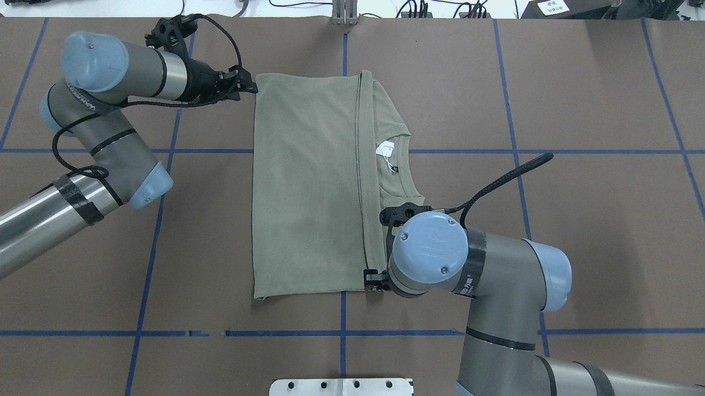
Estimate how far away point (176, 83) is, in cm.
60.4
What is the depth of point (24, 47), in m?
0.99
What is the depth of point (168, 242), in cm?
82.0
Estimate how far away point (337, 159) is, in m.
0.88
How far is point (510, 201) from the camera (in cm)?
85.8
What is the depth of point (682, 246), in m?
0.83
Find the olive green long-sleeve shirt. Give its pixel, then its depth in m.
(315, 133), 0.902 m
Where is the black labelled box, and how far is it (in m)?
(547, 9), 1.101 m
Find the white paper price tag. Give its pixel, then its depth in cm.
(385, 149), 90.0 cm
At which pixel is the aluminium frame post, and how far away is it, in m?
(344, 12), 0.991 m
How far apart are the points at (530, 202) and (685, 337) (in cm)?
38.8
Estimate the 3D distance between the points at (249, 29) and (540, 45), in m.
0.77
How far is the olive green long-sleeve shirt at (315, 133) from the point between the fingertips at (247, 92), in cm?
18.0
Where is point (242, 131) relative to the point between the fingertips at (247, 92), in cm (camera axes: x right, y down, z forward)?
-4.4, 6.3, 11.6
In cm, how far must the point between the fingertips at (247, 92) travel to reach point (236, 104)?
15.4
